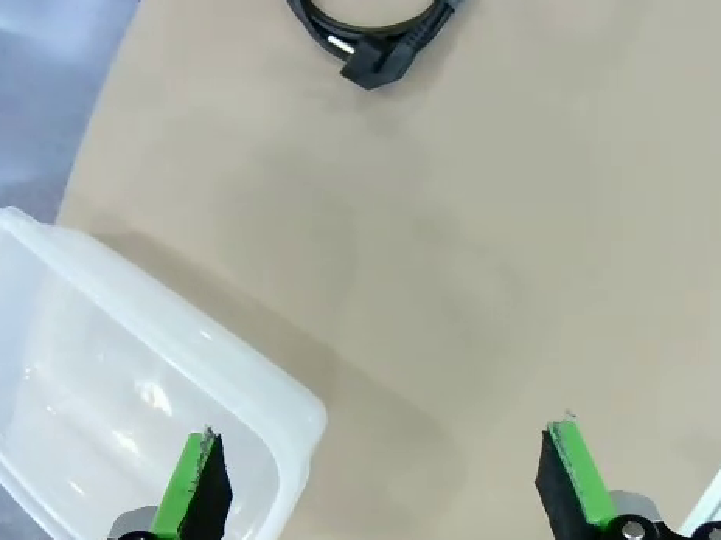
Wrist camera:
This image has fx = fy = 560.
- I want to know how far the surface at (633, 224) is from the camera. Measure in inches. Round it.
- I'd say 14 inches.
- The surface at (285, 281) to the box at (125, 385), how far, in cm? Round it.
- 18 centimeters
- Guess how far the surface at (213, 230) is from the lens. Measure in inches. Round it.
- 17 inches, roughly.
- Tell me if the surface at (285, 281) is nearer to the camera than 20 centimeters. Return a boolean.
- False
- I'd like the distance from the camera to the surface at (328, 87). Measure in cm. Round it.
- That's 40 centimeters.
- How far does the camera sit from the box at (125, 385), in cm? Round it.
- Maybe 46 centimeters.
